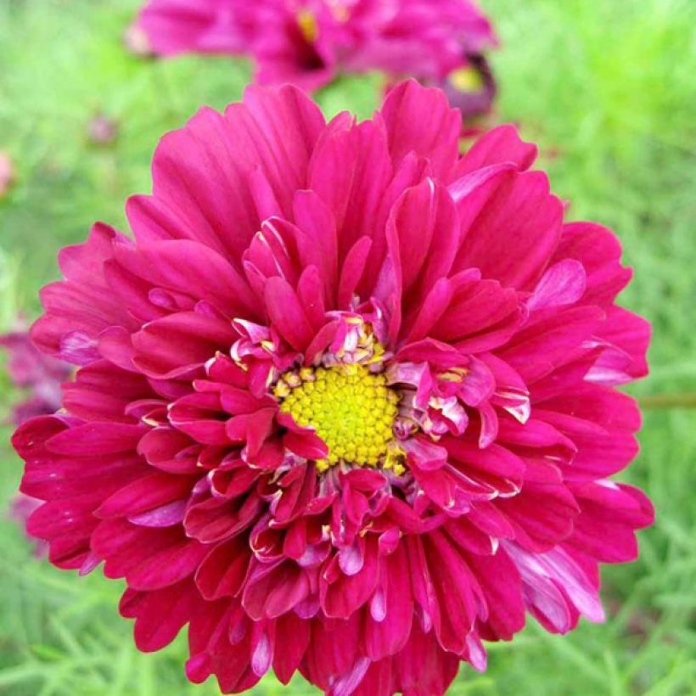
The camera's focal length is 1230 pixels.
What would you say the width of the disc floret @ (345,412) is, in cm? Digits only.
1.2
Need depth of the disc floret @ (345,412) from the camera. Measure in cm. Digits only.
13.5
